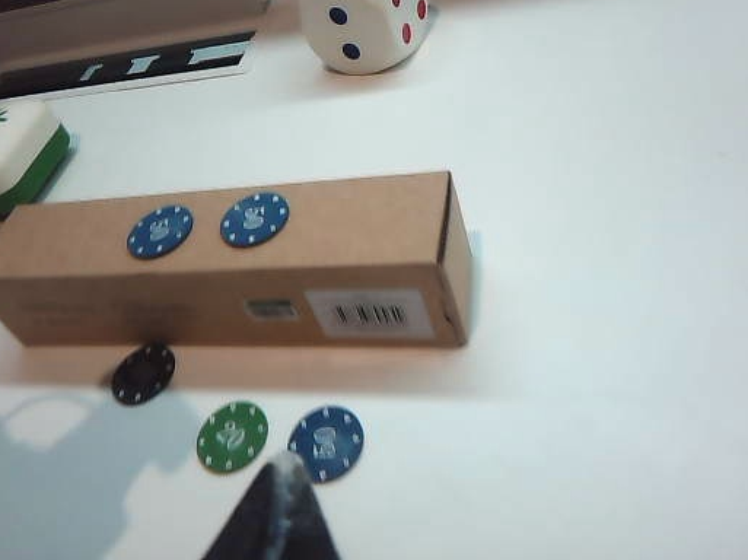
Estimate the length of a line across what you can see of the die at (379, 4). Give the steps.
Physical size ≈ 10.5 cm
Edges: (299, 4), (426, 4)
Apparent size = 426 - 299 = 127 px
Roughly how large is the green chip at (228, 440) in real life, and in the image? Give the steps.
Physical size ≈ 3.8 cm
Edges: (205, 464), (260, 409)
Apparent size = √((260 - 205)² + (464 - 409)²) = 78 px
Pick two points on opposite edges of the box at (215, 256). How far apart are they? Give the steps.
Physical size ≈ 8.9 cm
Edges: (215, 191), (215, 344)
Apparent size = 344 - 191 = 153 px
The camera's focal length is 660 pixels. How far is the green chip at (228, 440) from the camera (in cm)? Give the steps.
Distance from the camera = focal length × physical size / apparent size = 660 × 3.8 / 78 = 32.2 cm
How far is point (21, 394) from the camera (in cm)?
41.3
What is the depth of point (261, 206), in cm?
35.9
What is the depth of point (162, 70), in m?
0.671
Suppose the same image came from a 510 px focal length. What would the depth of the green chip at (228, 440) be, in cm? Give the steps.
Distance from the camera = focal length × physical size / apparent size = 510 × 3.8 / 78 = 24.8 cm
